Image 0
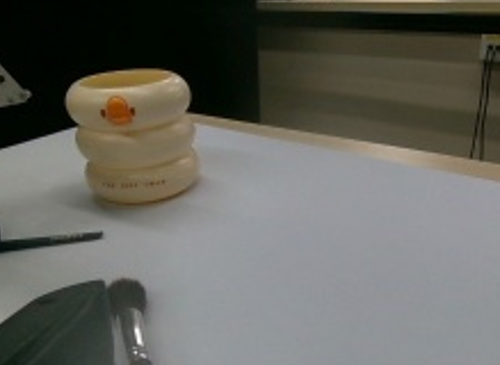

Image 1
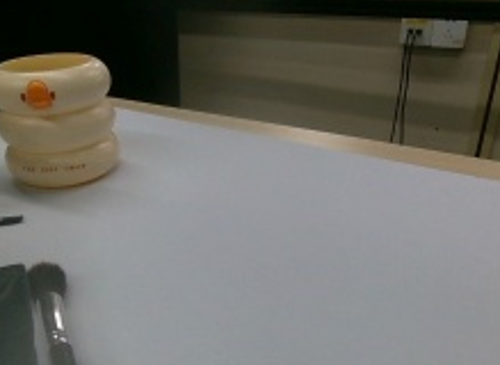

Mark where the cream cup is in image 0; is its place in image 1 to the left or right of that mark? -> left
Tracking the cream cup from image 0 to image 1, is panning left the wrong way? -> no
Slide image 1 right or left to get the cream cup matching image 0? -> right
